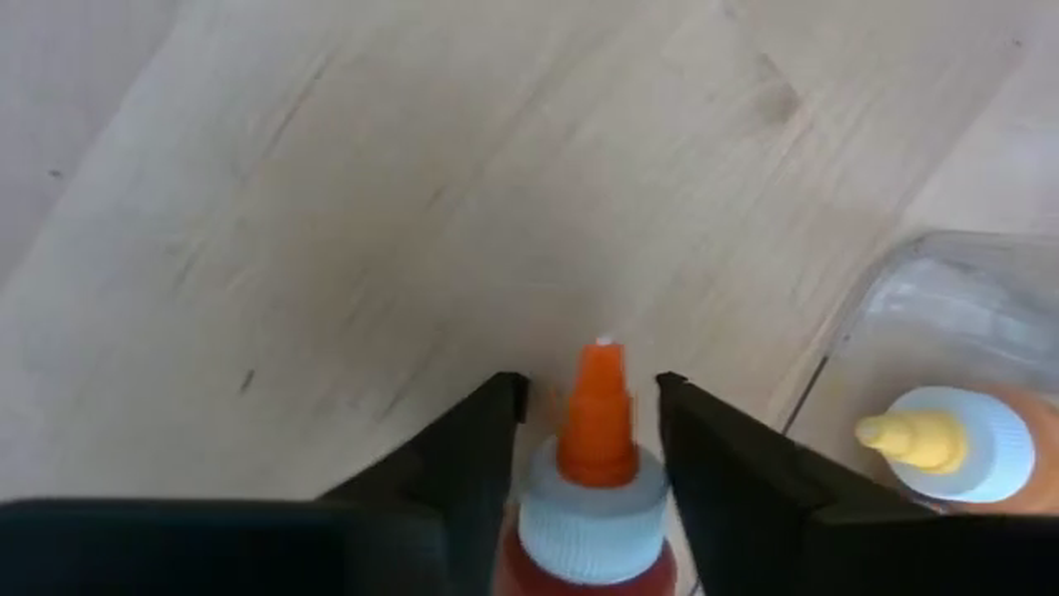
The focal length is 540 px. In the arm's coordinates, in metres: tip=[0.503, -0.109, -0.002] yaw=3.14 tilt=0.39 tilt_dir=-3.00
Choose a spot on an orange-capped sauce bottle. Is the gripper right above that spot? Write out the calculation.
Orange-capped sauce bottle: at (591, 487)
Spot straight below the gripper: (584, 397)
Gap right in the picture ~ -0.009 m
Gap up in the picture ~ -0.005 m
Picture right, in the arm's axes = (cos(yaw), sin(yaw)) = (cos(3.14), sin(3.14)) = (-1.000, 0.002)
Picture up, in the arm's axes = (-sin(yaw), cos(yaw)) = (-0.002, -1.000)
Move = gap right * picture right + gap up * picture up = -0.009 * (-1.000, 0.002) + (-0.005) * (-0.002, -1.000) = (0.009, 0.005) m
New position = tip + move = (0.503, -0.109) + (0.009, 0.005) = (0.512, -0.104) m
Length of the move = sqrt(0.009**2 + 0.005**2) = 0.010 m
Lined up (within 0.02 m)? 0.010 < 0.02, so yes
